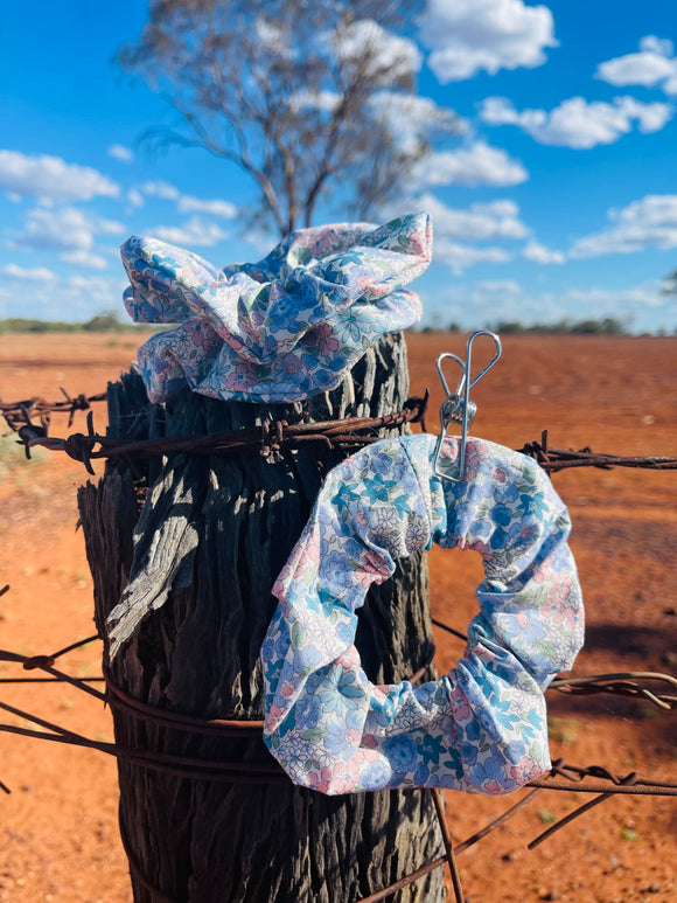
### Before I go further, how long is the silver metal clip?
Somewhere around 5.9 cm.

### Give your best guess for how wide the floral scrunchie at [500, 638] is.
I'd put it at 13.8 cm.

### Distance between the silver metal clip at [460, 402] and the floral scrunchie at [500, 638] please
The distance is about 9.0 cm.

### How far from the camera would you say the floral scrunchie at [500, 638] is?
Estimated at 38.9 cm.

